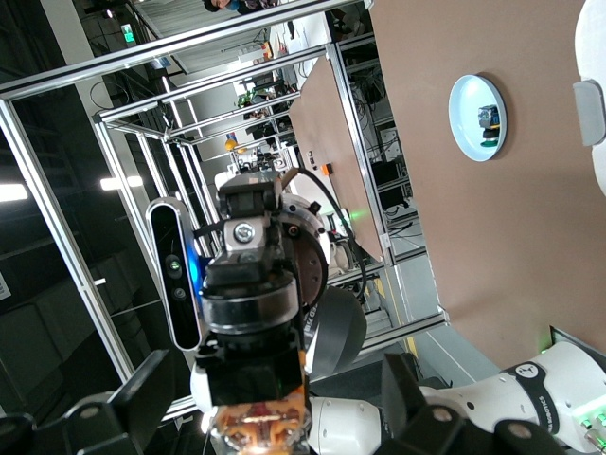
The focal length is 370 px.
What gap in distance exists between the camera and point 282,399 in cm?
22.9

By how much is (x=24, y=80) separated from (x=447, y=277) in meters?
1.441

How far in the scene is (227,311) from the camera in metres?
0.219

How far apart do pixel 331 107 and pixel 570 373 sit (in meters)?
1.729

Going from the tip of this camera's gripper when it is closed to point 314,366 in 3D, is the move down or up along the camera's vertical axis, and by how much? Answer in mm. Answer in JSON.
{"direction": "down", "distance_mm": 124}

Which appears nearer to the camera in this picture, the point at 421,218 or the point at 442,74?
the point at 442,74

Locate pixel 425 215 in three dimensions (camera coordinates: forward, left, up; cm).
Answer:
(124.4, -40.9, 4.5)

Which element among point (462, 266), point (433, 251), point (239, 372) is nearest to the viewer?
point (239, 372)

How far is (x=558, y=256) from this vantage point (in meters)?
0.685

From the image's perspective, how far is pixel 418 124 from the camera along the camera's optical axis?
1.085 meters

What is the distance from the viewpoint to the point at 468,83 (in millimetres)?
772

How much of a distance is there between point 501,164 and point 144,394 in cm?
81.6

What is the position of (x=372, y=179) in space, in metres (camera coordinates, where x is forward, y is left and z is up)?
(1.923, -0.353, 0.259)

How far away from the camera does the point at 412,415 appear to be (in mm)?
112

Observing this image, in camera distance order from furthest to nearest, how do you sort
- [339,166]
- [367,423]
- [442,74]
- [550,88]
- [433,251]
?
[339,166]
[433,251]
[442,74]
[367,423]
[550,88]

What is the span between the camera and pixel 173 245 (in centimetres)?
30.4

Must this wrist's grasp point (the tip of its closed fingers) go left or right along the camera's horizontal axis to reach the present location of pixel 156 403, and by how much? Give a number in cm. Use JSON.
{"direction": "left", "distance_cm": 4.3}

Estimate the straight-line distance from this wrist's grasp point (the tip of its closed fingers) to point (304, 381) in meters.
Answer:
0.099

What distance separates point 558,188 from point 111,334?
1.325 metres

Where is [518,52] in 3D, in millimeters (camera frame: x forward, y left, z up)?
(626, -368, 304)

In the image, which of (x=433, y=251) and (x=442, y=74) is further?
(x=433, y=251)

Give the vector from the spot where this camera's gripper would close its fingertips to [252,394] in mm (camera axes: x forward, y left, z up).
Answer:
(57, 21, -41)

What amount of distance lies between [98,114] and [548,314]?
194.3 centimetres

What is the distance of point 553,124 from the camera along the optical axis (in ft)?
1.975

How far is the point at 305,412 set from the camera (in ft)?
0.757

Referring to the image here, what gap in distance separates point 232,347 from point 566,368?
0.721 metres

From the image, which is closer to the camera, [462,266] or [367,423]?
[367,423]
